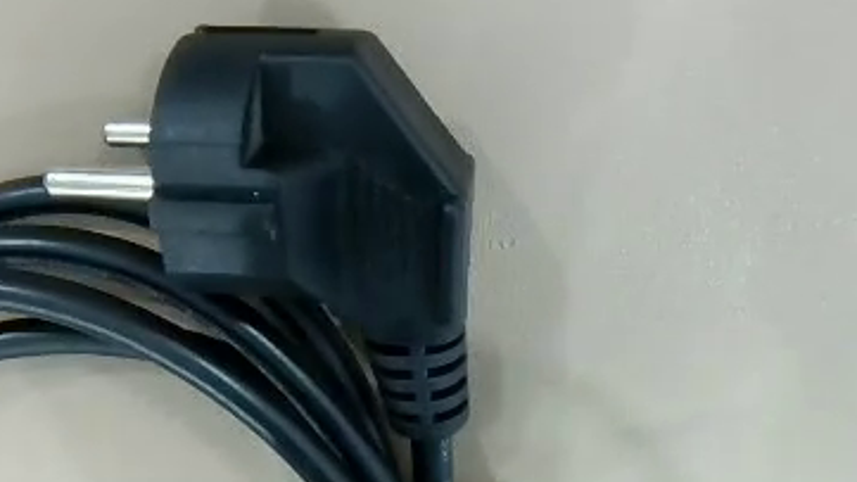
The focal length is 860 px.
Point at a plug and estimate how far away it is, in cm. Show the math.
Location: (302, 176)
Opposite edges: (256, 296), (407, 76)
Span in the image = √((407 − 256)² + (296 − 76)²) = 267 px
Actual span ≈ 3.3 cm
Depth = focal length × actual span / span in the image = 860 × 3.3 / 267 = 10.6 cm
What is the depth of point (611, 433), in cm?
14.5
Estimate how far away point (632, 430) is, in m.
0.14
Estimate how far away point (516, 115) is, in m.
0.12
